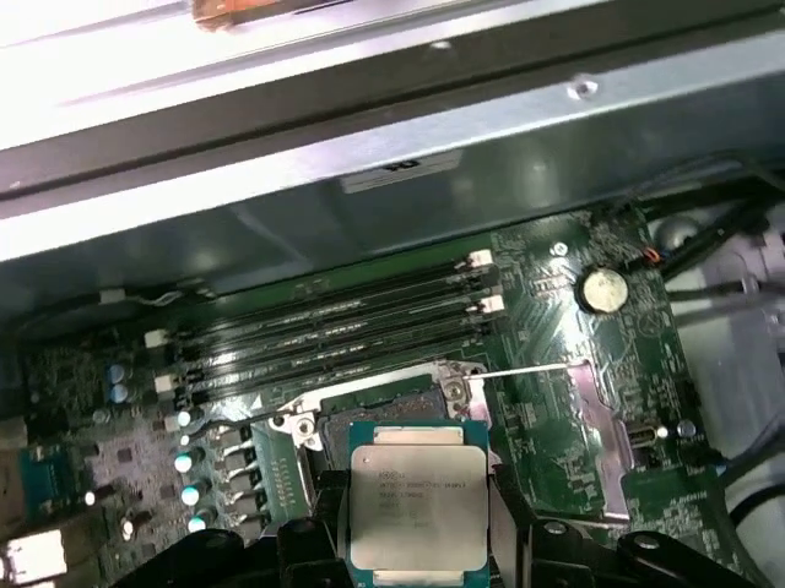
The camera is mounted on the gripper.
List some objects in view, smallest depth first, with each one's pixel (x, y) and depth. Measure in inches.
- black cable: [778, 422]; 7.0 in
- black cable: [745, 161]; 7.7 in
- green motherboard: [168, 399]; 8.2 in
- black cable: [727, 534]; 8.4 in
- silver cylindrical capacitor: [193, 493]; 8.5 in
- silver cylindrical capacitor: [184, 462]; 8.6 in
- silver cylindrical capacitor: [99, 494]; 8.6 in
- metal CPU socket bracket: [465, 398]; 8.7 in
- silver cylindrical capacitor: [205, 517]; 8.8 in
- black cable: [764, 495]; 8.8 in
- black cable: [214, 424]; 8.9 in
- black cable: [745, 216]; 9.1 in
- black cable: [720, 289]; 9.5 in
- black cable: [654, 208]; 9.7 in

